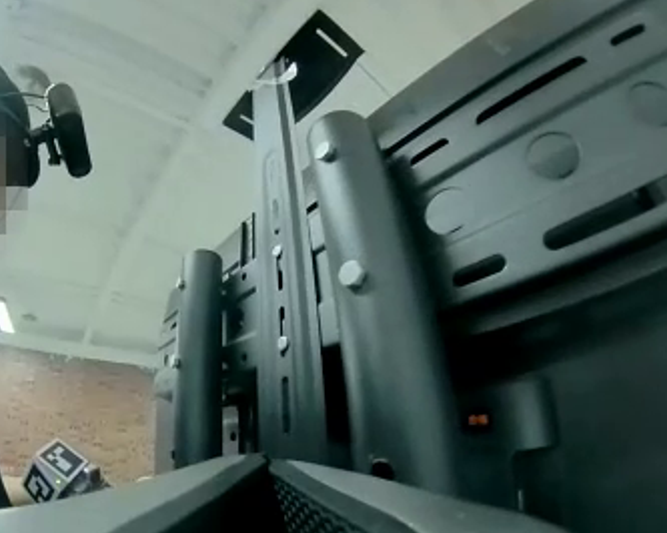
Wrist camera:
> Could you tell me how far apart the spot at [377, 123] and the spot at [271, 435] really are? Reply in plain English.
They're about 39.0 centimetres apart.
> Tell me the distance from the camera to the spot at [231, 155]. Reply in plain English.
It's roughly 182.5 centimetres from the lens.
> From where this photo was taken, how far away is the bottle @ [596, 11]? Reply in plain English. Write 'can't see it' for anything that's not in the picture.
can't see it
> Give a pixel on a stand post, and its distance along the optical axis in centimetres. Write 'can't see it' for anything that's not in the picture.
[365, 301], 14.7 centimetres
> Which one is more in the foreground, the brick wall @ [69, 393] or the spot at [429, 433]? Reply in plain English. Write 'can't see it' for anything that's not in the picture.
That would be the spot at [429, 433].
